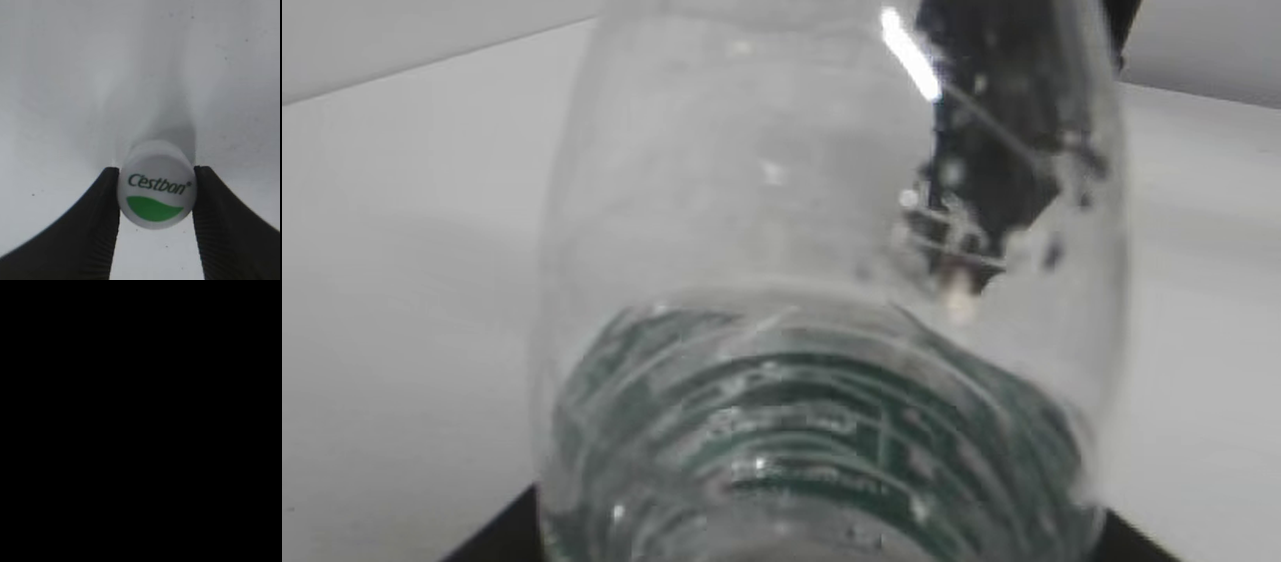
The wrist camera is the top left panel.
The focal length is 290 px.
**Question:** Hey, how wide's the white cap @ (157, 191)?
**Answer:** 1.1 inches

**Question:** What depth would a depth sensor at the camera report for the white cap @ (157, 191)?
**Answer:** 4.1 inches

